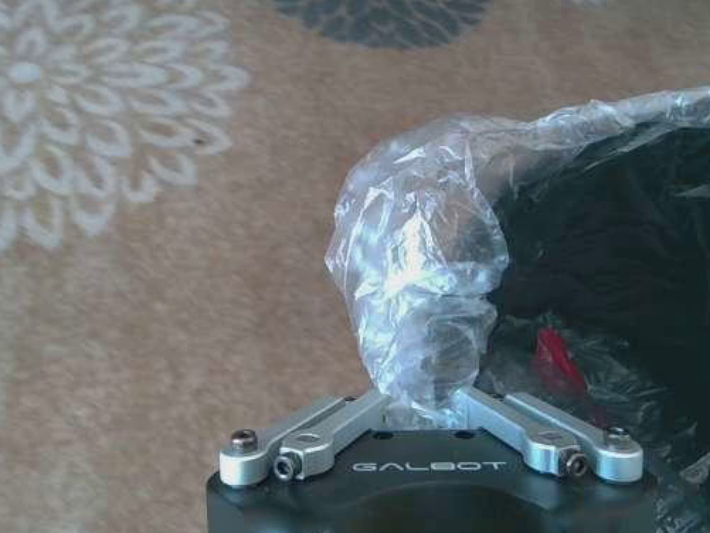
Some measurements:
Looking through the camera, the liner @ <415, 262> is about 15.7cm away.
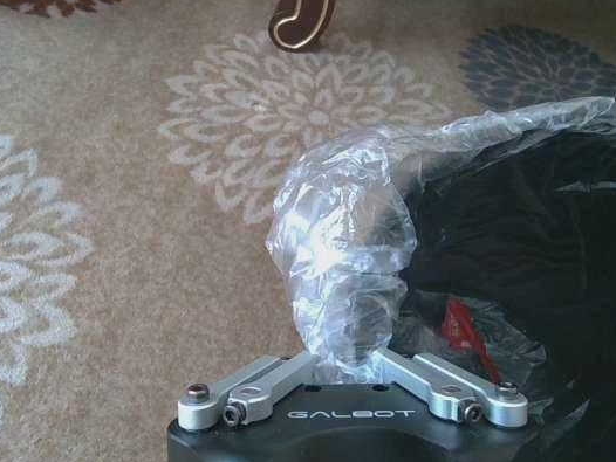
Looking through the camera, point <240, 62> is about 72.9cm away.
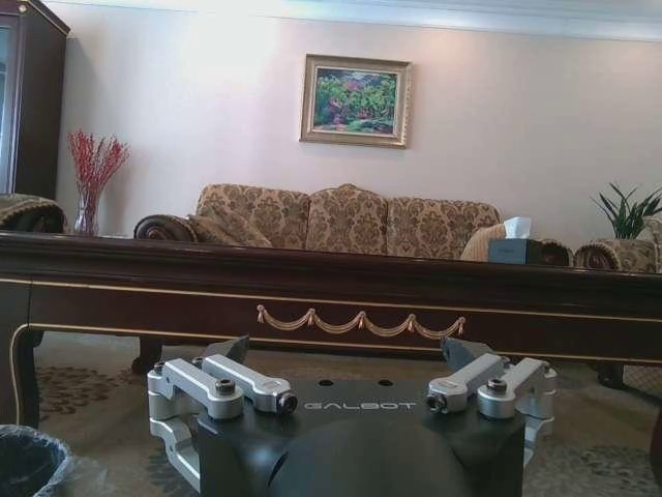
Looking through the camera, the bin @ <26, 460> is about 48.6cm away.
